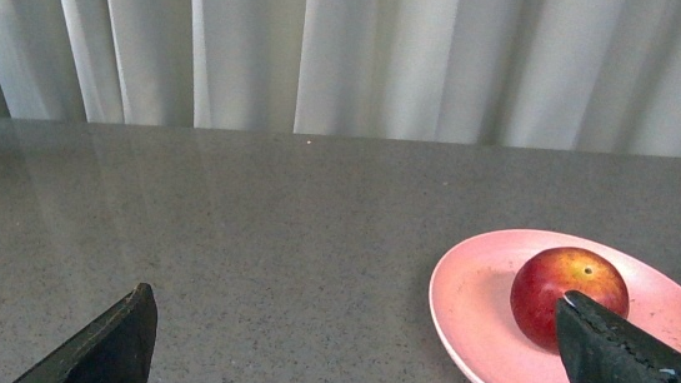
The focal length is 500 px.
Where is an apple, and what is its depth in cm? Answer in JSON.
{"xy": [554, 272], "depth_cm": 36.5}
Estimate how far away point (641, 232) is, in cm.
52.8
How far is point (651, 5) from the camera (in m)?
0.595
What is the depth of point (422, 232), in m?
0.525
